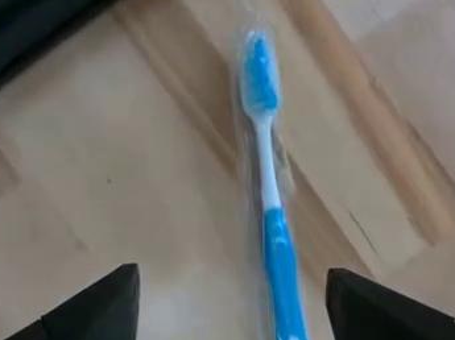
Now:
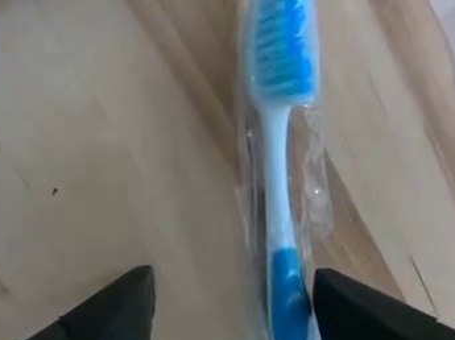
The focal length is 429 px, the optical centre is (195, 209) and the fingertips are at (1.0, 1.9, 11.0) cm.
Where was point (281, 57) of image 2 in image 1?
[261, 85]
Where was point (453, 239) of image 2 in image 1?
[380, 197]
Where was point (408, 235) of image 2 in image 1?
[346, 196]
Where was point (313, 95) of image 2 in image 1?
[278, 107]
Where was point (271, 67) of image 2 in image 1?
[255, 92]
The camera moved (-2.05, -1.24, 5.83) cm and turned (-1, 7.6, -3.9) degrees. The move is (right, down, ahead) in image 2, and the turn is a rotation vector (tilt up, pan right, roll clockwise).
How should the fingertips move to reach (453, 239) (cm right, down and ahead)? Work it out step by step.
In image 1: (380, 197)
Lens distortion: small
Corrected for the turn = (380, 197) rotated by (1, -7.6, 3.9) degrees = (317, 200)
Parallax in x = 317 - 453 = -136 px
Pixels from centre = 317 - 195 = 122 px
Depth = (focal length × move right - pixels from centre × move ahead) / parallax = (429 × (-2.05) - 122 × 5.83) / (-136) = (-879.45 - 711.26) / (-136) = -1590.71 / (-136) = 11.7 cm
Right of the camera = (x - centre x) × depth / focal length = (453 - 195) × 11.7 / 429 = 7.0 cm
Down from the camera = (y - centre y) × depth / focal length = (239 - 209) × 11.7 / 429 = 0.8 cm
From the fingertips = (right, down, depth) - fingertips = (7.0, 0.8, 11.7) - (1.0, 1.9, 11.0) = (6.0, -1.1, 0.7) cm
If I closed now, would that point be between the fingertips? no
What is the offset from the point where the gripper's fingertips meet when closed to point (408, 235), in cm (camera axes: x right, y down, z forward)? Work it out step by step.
In image 1: (346, 196)
Lens distortion: small
Corrected for the turn = (346, 196) rotated by (1, -7.6, 3.9) degrees = (285, 197)
Parallax in x = 285 - 408 = -123 px
Pixels from centre = 285 - 195 = 90 px
Depth = (focal length × move right - pixels from centre × move ahead) / parallax = (429 × (-2.05) - 90 × 5.83) / (-123) = (-879.45 - 524.7) / (-123) = -1404.15 / (-123) = 11.4 cm
Right of the camera = (x - centre x) × depth / focal length = (408 - 195) × 11.4 / 429 = 5.7 cm
Down from the camera = (y - centre y) × depth / focal length = (235 - 209) × 11.4 / 429 = 0.7 cm
From the fingertips = (right, down, depth) - fingertips = (5.7, 0.7, 11.4) - (1.0, 1.9, 11.0) = (4.7, -1.2, 0.4) cm
If I closed now, would that point be between the fingertips? maybe
